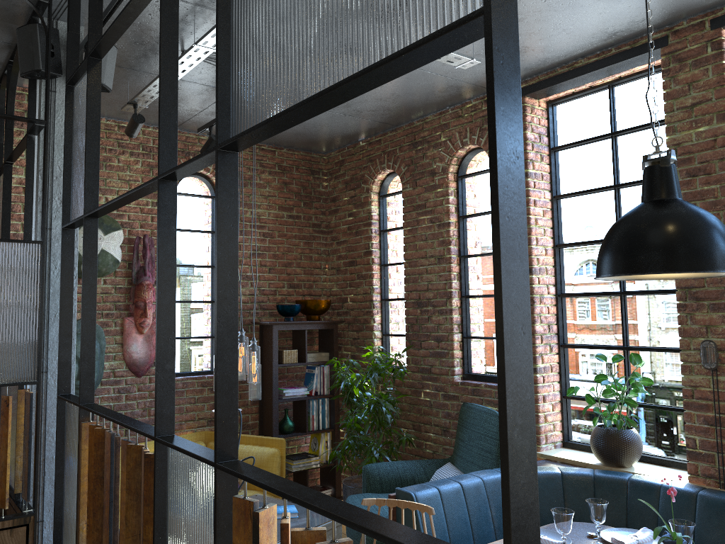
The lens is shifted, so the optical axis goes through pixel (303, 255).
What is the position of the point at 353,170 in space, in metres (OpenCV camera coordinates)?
(0.47, -0.80, 5.82)

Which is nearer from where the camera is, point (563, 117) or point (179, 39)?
point (179, 39)

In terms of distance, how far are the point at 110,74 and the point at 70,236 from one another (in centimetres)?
126

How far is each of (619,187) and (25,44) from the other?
3.58 metres

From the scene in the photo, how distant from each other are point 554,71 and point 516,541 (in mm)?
3994

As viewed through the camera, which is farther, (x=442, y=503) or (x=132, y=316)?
(x=132, y=316)

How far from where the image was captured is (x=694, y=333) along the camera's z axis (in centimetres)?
332

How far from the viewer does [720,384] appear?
321 centimetres

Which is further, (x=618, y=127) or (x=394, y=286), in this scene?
(x=394, y=286)

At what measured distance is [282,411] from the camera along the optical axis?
18.7 ft

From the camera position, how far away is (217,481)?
1273 millimetres

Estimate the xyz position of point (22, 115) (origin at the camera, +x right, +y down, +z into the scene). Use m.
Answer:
(-1.95, -0.97, 4.32)

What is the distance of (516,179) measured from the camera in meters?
0.74

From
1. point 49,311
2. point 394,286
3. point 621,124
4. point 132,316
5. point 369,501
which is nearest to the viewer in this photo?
point 369,501

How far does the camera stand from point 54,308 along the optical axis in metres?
3.24

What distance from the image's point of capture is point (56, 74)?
10.6 ft

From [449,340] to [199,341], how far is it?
2.13m

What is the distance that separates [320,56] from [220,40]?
370mm

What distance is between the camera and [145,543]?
62.8 inches

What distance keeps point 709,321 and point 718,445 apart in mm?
636

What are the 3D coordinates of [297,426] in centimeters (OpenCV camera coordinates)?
(-5, 152, 556)

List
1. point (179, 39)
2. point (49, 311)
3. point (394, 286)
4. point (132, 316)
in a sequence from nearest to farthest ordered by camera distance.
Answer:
point (49, 311), point (179, 39), point (132, 316), point (394, 286)

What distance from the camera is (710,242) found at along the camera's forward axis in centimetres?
228
